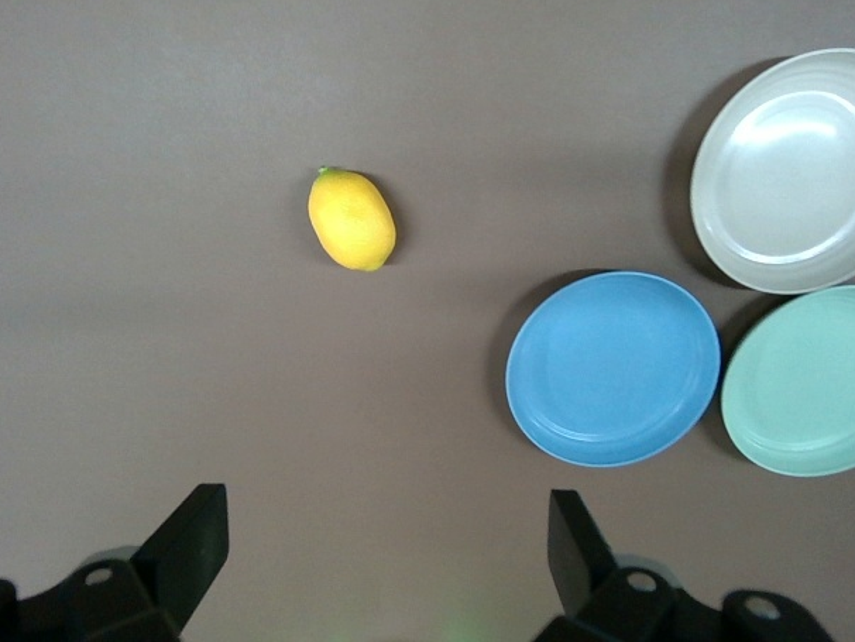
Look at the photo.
1. How should I move — left/right, up/down — so the gripper aims at the lemon?
A: 4.6 cm to the left, 10.9 cm down B: 4.6 cm to the right, 10.9 cm up C: 4.6 cm to the left, 10.9 cm up D: 4.6 cm to the right, 10.9 cm down
C
2. Relative to where the hand is now, is the blue plate at (614, 360) left or right?
A: right B: left
A
3. remaining fingertip advance to the blue plate at (614, 360)?
A: 23.9 cm B: 35.9 cm
B
